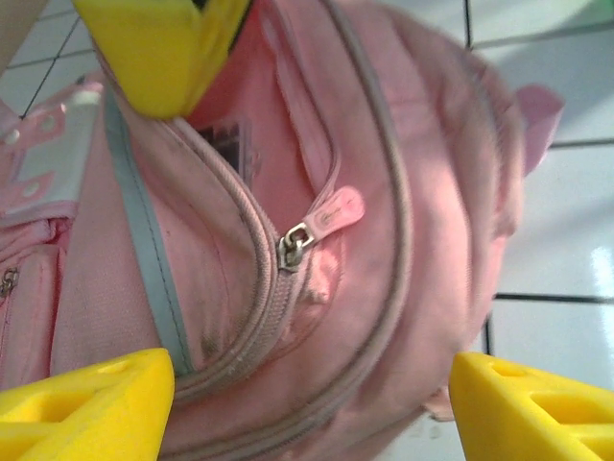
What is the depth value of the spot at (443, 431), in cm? 19.1 cm
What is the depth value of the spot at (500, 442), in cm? 7.3 cm
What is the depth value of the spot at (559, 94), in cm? 25.4 cm
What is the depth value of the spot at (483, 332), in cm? 20.5 cm
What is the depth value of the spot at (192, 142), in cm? 12.7 cm
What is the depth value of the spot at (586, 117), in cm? 24.1 cm
